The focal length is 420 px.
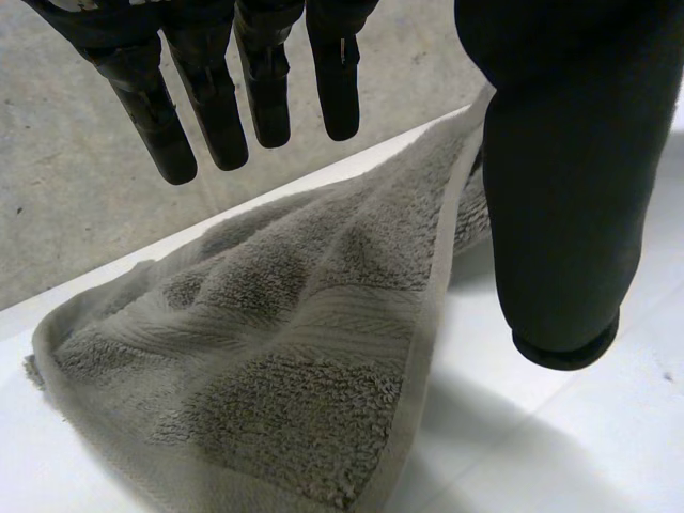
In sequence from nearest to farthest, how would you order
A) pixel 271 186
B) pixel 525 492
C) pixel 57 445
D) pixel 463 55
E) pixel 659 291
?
pixel 525 492 → pixel 57 445 → pixel 659 291 → pixel 271 186 → pixel 463 55

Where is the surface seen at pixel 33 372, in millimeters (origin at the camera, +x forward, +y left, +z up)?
(363, 270, -98)

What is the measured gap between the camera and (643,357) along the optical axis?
11.74 inches

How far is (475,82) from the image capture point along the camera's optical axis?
0.77m

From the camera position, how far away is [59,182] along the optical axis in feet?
1.65

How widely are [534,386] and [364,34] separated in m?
0.57

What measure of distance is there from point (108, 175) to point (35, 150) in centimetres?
7.8

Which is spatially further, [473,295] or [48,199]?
[48,199]

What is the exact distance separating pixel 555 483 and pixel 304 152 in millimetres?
532

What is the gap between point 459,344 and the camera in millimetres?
334

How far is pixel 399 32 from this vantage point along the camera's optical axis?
2.219 ft

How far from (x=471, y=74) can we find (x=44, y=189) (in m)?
0.70

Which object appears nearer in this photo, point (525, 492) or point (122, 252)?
point (525, 492)

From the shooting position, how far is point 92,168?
516 mm

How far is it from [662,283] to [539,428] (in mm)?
197

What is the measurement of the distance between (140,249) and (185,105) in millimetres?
200

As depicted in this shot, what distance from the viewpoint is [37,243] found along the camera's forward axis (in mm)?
505

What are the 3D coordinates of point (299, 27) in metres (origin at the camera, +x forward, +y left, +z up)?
(0.599, 0.062, 0.335)

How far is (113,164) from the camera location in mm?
526

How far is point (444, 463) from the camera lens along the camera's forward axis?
253mm

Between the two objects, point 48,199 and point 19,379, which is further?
point 48,199

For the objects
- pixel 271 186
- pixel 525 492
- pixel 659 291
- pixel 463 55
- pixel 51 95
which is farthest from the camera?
pixel 463 55

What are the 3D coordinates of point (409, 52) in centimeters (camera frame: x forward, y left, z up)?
(69.4, -11.1, 34.5)
